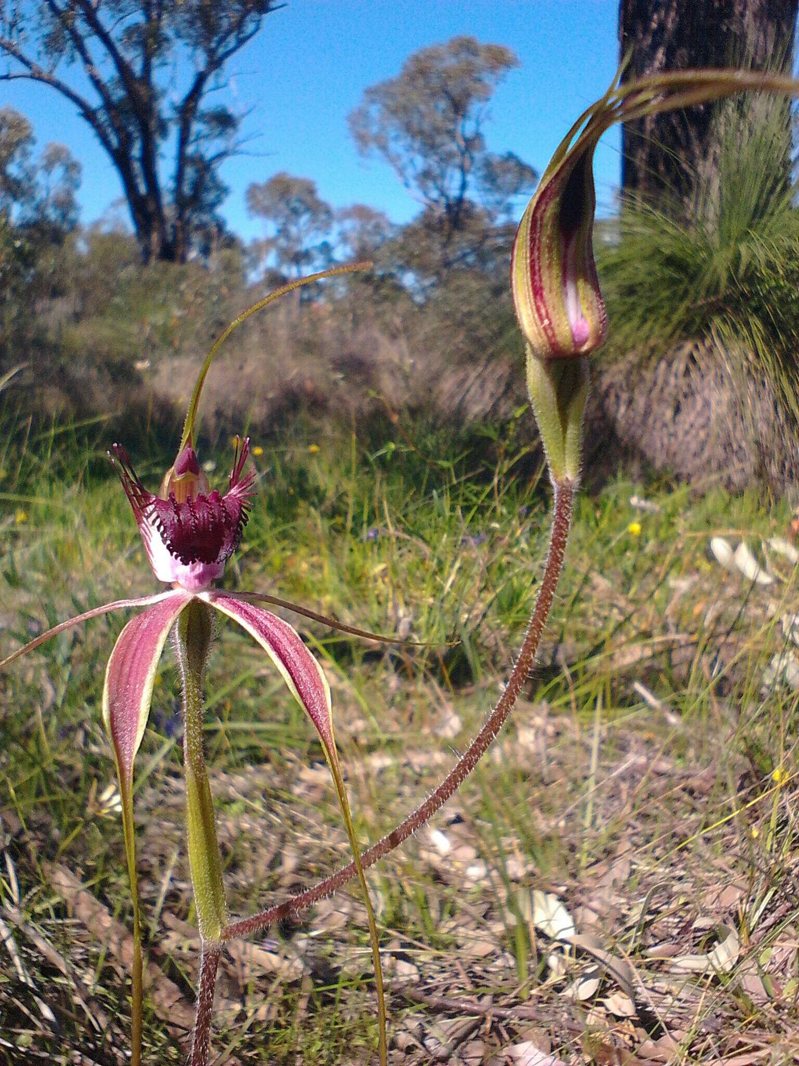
Q: What is the depth value of pixel [550, 413]? Give it in cm.
A: 18.2 centimetres.
Q: pixel [10, 769] or the orchid bud near [558, 300] nearer to camera
A: The orchid bud near [558, 300].
Q: distance from camera to pixel [558, 326]? Give it in cm.
A: 17.3 centimetres.
Q: In the actual world, pixel [575, 392] is how far from the orchid bud near [558, 300]? Give it in cm.
A: 1.7 centimetres.
Q: distance from camera to pixel [575, 392]? Give it in cm.
A: 18.1 centimetres.
Q: How distant is pixel [558, 326] from pixel [10, 769]? Give it in cm.
A: 17.0 centimetres.
